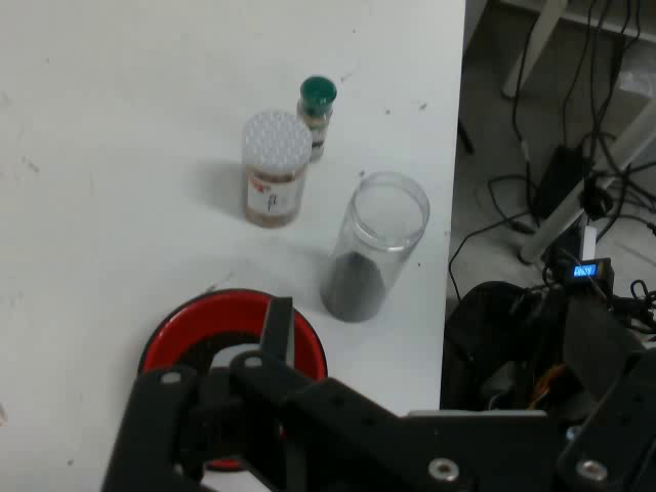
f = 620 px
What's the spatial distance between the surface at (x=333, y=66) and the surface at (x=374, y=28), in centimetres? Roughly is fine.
approximately 9 centimetres
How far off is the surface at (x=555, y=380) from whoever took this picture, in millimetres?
approximately 859 millimetres
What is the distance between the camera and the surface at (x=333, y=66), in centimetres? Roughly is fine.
approximately 77 centimetres
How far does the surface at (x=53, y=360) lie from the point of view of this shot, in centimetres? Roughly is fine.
approximately 56 centimetres
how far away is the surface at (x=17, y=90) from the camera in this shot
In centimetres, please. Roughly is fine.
approximately 69 centimetres
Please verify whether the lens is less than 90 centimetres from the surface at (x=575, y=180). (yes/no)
no
